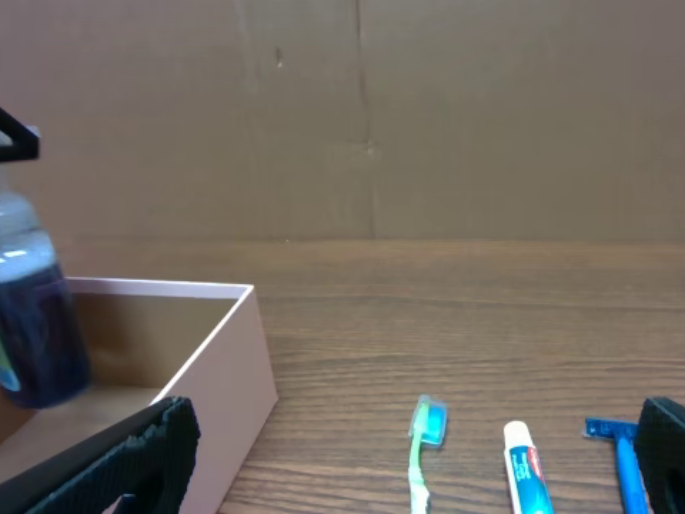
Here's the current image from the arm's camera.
For this image, determine the depth of the bottle at (9,271). Roughly is fine. Don't use digits.
Two hundred sixty-four millimetres

How much left-right adjustment before the fingers are lined up with the bottle at (9,271)? Roughly is fine. Don't use digits.
Left by two hundred thirty-two millimetres

